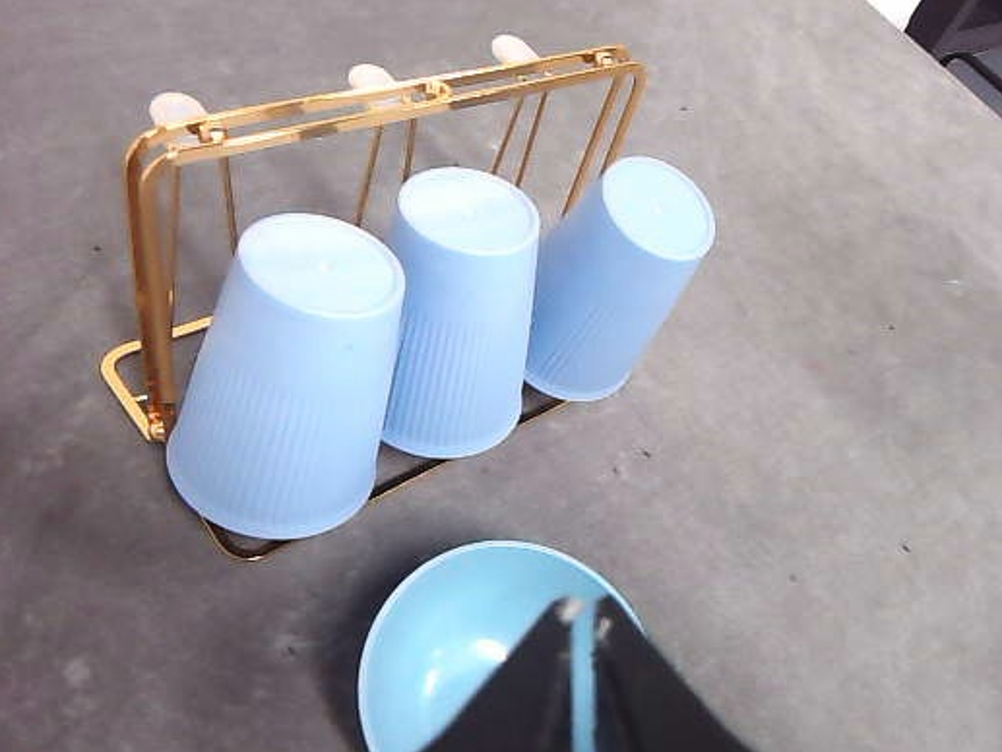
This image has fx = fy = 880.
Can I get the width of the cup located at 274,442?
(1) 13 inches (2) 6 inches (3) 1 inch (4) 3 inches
4

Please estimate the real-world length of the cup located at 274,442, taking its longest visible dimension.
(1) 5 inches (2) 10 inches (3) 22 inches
1

